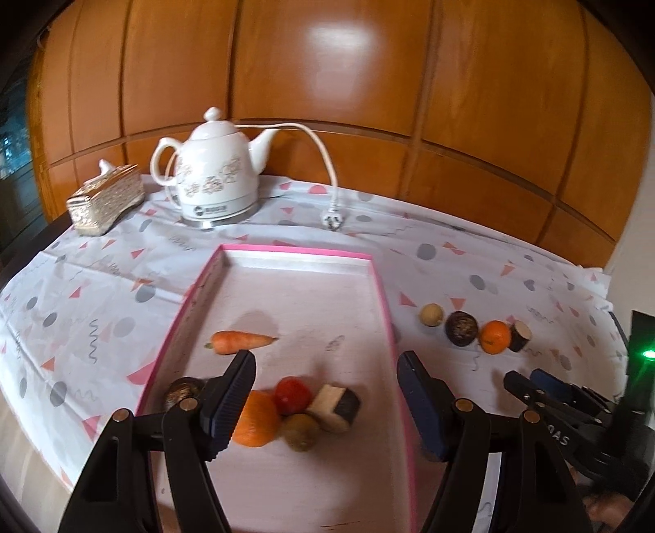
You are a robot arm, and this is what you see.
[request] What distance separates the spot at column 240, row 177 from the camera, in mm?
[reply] Roughly 353 mm from the viewpoint.
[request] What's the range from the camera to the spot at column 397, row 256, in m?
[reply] 0.342 m.
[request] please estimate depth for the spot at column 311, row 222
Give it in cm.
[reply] Roughly 40.5 cm.
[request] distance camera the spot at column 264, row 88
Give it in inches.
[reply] Somewhere near 14.6 in.
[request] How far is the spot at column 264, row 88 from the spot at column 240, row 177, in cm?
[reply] My estimate is 21.8 cm.
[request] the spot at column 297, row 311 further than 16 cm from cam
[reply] Yes
